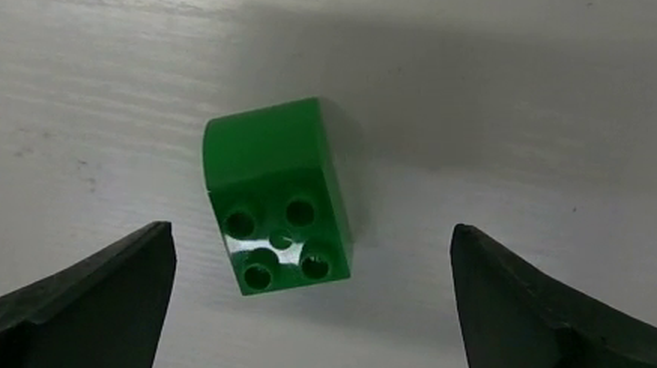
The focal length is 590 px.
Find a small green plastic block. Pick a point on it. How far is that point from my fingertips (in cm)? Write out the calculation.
Where the fingertips would meet: pixel (310, 238), depth: about 14.9 cm
Small green plastic block: pixel (268, 165), depth: about 15.0 cm
Ahead = object depth - fingertip depth = 15.0 - 14.9 = 0.1 cm
Right of the fingertips: about -1.1 cm
Down from the fingertips: about -1.8 cm
Straight-line distance = sqrt(ahead^2 + right^2 + down^2) = sqrt(0.1^2 + (-1.1)^2 + (-1.8)^2) = 2.1 cm
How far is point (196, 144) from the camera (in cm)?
17.0
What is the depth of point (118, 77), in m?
0.165
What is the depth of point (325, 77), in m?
0.160
